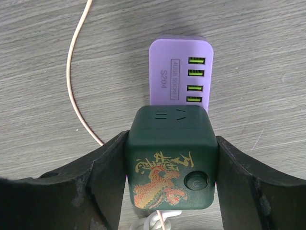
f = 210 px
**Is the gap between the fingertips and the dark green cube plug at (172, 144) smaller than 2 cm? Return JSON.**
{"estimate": false}

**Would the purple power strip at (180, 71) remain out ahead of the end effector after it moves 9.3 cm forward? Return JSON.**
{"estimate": false}

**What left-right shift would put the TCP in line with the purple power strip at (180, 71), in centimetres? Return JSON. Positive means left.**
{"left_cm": -0.6}

